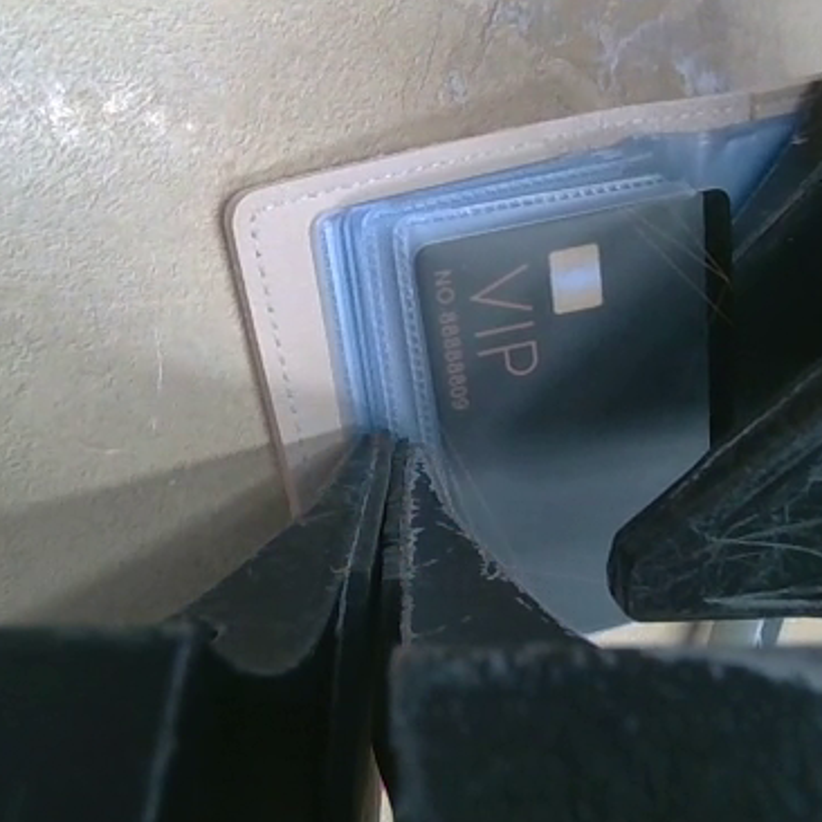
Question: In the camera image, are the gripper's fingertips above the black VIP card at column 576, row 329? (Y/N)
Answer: N

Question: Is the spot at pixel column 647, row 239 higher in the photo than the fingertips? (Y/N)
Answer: Y

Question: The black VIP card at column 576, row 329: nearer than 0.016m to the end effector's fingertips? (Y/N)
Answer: N

